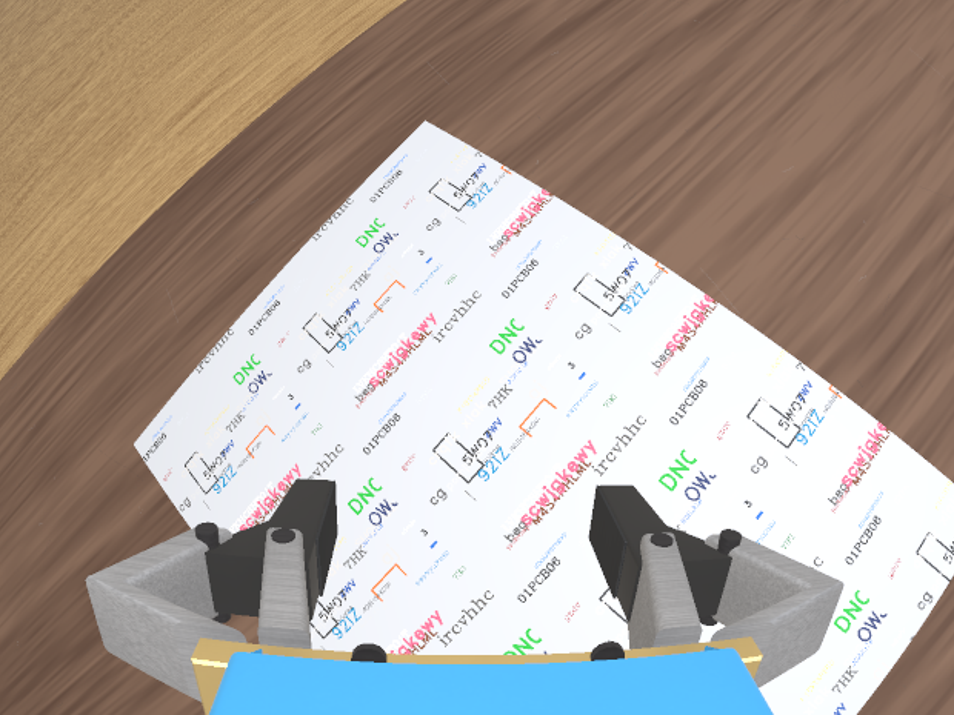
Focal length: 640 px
**Question:** How big is the sideways gap from the hand to the sheet of paper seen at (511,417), and which way?
1: left by 2.1cm
2: right by 2.1cm
**Answer:** 2

**Question:** After going 6.8cm forward, am I still short of the sheet of paper?
1: No
2: Yes
**Answer:** 2

**Question:** Point (26,443) closer than 20cm to the fingertips?
1: No
2: Yes
**Answer:** 1

